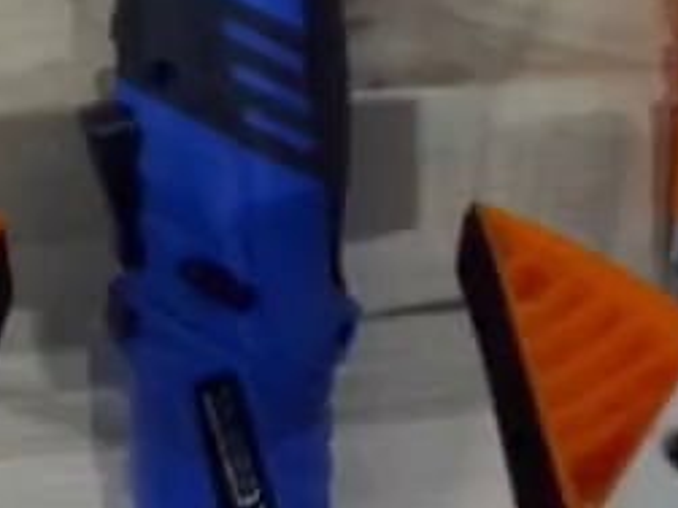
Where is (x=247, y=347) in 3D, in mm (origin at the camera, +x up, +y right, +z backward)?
(-19, -19, -201)

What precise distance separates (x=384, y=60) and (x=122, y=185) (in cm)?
7.0

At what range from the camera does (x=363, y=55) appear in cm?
22.5

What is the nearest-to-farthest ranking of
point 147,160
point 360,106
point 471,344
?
1. point 147,160
2. point 360,106
3. point 471,344

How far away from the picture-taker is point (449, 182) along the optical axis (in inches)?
9.61

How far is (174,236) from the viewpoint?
0.193 metres

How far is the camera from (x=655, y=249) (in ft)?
0.877

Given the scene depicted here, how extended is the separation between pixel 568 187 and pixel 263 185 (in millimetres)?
94

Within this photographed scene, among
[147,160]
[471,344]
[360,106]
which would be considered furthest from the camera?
[471,344]

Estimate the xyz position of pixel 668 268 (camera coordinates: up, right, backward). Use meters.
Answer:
(-0.003, 0.084, -0.271)

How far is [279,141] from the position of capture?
189 millimetres

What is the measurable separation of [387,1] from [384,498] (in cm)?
13.6

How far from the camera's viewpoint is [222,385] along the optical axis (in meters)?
0.202

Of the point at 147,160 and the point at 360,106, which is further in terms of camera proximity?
the point at 360,106

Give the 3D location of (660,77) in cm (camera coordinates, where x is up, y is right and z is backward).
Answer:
(4.3, 7.6, -24.7)

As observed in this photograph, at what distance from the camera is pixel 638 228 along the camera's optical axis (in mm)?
263

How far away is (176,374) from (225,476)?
25mm

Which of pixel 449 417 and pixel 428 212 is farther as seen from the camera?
pixel 449 417

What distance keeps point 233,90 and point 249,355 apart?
0.055m

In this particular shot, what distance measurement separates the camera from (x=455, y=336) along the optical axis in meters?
0.263

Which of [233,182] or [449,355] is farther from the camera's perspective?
[449,355]

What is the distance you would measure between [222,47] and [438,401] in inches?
5.04

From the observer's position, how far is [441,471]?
0.280m
